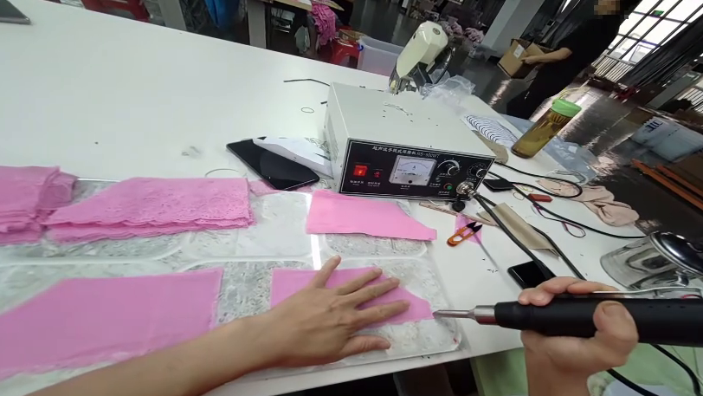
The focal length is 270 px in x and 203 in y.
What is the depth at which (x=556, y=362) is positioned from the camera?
17.8 centimetres

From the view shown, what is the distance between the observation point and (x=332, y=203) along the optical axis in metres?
0.400

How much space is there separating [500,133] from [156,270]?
104.6cm

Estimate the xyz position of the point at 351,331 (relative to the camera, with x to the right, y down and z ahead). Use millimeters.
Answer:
(1, 162, 234)

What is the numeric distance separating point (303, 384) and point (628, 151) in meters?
8.726

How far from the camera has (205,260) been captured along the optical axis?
308mm

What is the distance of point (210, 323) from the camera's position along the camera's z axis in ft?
0.823

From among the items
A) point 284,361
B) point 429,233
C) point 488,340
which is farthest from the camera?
point 429,233

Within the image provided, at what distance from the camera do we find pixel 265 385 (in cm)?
22.4

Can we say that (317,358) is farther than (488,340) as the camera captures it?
No

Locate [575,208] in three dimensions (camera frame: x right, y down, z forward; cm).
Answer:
(54.2, 3.3, 59.3)

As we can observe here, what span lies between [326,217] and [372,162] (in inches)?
5.00

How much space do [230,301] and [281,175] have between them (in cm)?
30.0

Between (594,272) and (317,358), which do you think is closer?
(317,358)

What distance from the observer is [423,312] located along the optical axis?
29.1 centimetres

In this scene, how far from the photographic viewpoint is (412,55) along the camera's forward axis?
0.765 meters

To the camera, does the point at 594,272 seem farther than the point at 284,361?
Yes

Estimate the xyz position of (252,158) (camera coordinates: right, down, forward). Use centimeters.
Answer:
(-16.6, -8.7, 51.3)

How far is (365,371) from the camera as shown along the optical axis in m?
0.243

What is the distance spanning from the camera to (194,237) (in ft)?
1.079

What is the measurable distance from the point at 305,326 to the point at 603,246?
2.068 ft

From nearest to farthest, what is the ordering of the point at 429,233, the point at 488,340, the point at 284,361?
the point at 284,361 < the point at 488,340 < the point at 429,233

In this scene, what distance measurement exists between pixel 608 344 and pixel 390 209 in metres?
0.322
